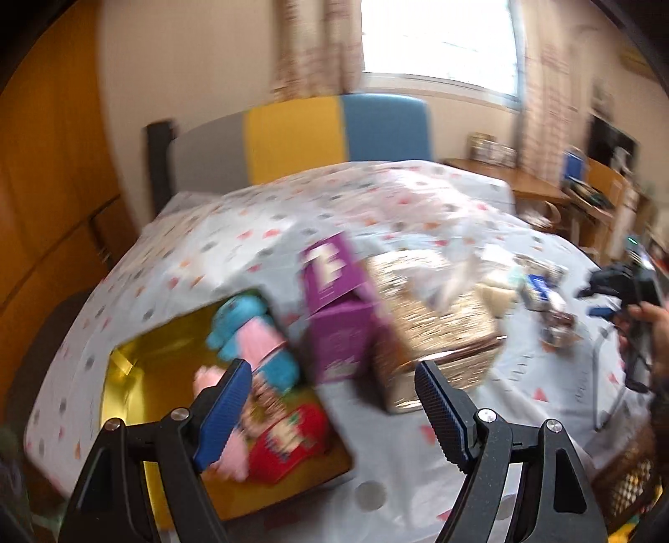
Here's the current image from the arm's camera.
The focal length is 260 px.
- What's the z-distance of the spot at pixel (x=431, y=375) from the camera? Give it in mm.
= 98
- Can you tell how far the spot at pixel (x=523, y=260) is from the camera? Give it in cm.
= 40.3
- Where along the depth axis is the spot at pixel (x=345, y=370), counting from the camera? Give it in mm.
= 281
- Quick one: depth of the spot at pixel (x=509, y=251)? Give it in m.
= 0.478
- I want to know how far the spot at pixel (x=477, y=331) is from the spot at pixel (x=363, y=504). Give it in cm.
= 19.6
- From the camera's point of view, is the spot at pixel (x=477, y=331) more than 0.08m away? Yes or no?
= Yes
